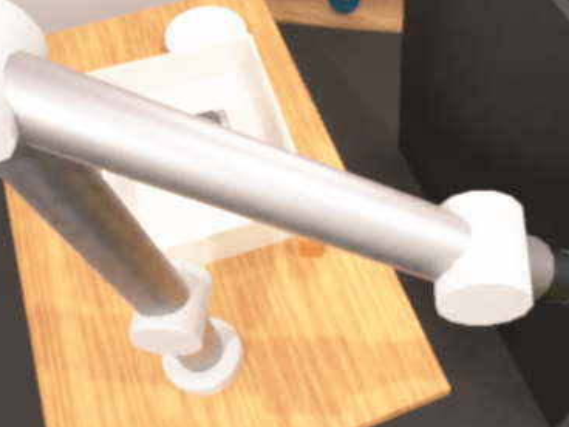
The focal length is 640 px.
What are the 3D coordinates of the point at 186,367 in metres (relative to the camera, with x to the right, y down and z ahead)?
(-0.134, 0.217, 0.919)

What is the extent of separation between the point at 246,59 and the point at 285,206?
82.1 centimetres

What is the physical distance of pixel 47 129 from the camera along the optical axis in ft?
1.64

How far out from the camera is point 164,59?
124.0 centimetres

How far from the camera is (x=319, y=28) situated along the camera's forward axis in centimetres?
239.4

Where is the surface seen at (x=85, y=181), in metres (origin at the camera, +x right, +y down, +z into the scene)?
(-0.167, -0.024, 0.600)

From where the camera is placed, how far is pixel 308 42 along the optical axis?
2.36 m

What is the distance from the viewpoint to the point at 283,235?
3.487 feet

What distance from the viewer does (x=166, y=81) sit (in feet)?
4.20

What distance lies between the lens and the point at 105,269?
68.5 centimetres

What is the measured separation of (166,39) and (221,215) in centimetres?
42.0

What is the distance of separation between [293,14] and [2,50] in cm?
203.6

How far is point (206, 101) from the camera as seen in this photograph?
126.3 centimetres

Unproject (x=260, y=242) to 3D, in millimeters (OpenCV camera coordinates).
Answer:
(-34, 49, 1059)

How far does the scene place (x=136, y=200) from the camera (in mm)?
1152
